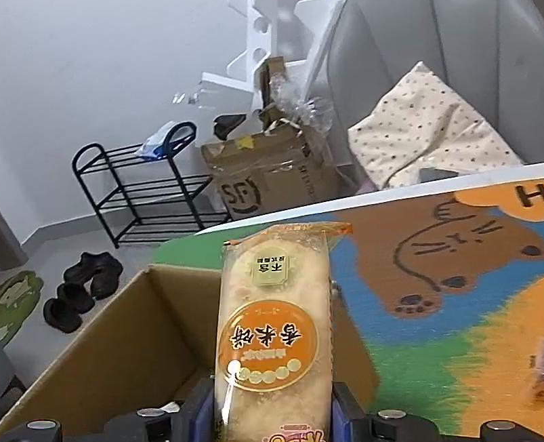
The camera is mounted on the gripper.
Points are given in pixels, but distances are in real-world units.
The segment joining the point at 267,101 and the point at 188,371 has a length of 152.3 cm.
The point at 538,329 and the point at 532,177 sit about 21.9 cm from each other.
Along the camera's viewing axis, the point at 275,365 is 12.7 cm out.
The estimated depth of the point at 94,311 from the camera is 201.7 cm.
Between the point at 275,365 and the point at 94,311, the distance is 206.0 cm.
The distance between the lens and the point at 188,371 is 37.6 cm.
